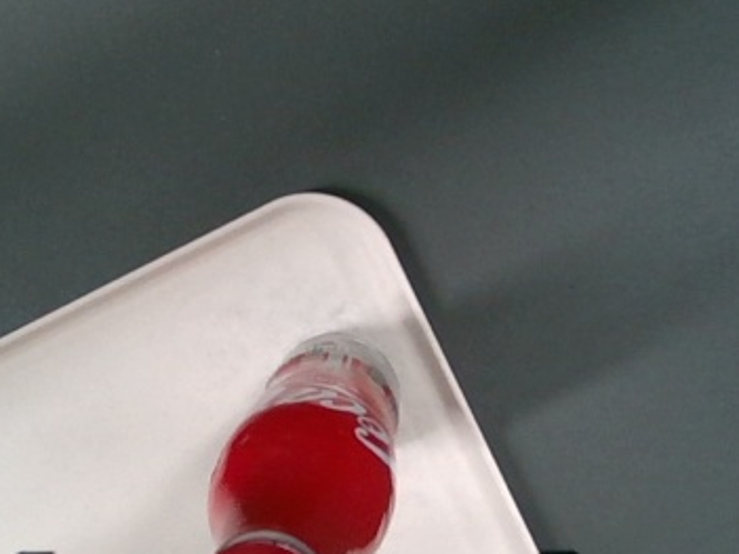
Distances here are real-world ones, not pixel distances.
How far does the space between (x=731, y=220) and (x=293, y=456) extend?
207 mm

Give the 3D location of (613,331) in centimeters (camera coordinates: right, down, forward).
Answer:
(9.6, 2.2, 32.3)

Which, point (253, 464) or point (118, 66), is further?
point (118, 66)

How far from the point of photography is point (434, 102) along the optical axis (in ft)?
1.033

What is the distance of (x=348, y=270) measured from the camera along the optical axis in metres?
0.320

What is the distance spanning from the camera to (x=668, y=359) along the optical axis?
32.3cm

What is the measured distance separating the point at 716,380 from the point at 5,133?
299 millimetres

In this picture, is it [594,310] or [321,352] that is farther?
[594,310]

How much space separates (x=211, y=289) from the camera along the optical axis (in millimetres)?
323

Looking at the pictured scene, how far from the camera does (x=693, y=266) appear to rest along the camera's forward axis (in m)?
0.319

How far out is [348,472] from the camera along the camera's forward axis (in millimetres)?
205

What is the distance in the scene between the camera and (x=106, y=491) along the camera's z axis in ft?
1.090

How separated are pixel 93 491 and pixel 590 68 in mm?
262

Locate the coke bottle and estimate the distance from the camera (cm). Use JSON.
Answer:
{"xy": [306, 510], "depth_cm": 19.3}

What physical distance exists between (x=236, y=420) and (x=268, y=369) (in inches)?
0.98

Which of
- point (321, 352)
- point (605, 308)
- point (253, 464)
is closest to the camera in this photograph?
point (253, 464)

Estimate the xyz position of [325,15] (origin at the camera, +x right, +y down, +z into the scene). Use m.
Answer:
(-0.017, -0.100, 0.312)

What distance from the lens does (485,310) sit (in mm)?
323
